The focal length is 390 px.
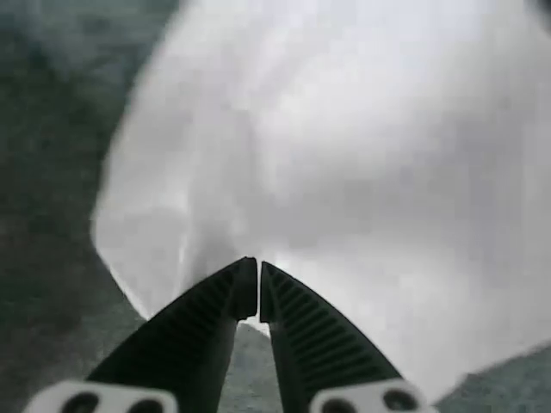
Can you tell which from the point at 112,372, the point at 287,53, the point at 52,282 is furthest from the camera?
the point at 52,282

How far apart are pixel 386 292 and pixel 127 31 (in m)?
0.141

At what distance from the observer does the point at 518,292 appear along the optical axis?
0.559ft

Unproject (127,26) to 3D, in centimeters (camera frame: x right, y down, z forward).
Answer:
(-4.8, -5.6, 12.1)

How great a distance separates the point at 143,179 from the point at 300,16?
0.080 meters

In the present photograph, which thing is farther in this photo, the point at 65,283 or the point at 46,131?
the point at 65,283

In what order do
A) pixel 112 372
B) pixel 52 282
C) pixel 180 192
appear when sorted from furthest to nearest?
pixel 52 282 → pixel 180 192 → pixel 112 372

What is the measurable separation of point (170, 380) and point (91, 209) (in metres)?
0.097

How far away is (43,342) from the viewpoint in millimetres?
192

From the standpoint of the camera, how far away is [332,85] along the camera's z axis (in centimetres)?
12.8

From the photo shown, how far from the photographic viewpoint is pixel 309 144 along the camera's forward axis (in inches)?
5.45

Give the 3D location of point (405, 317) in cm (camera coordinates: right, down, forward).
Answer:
(5.6, 5.1, 18.0)

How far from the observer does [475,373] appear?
19.8cm

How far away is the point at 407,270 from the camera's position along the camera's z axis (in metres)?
0.166

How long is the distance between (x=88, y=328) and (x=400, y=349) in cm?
15.1

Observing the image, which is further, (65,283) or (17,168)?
(65,283)

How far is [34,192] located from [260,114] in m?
0.093

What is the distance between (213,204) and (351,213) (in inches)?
2.11

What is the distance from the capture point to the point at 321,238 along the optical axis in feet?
0.500

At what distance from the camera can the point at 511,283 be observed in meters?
0.168

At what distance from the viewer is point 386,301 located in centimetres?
17.4

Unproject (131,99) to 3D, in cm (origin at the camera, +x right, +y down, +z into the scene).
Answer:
(-5.1, -3.6, 13.2)

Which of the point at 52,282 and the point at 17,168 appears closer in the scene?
the point at 17,168
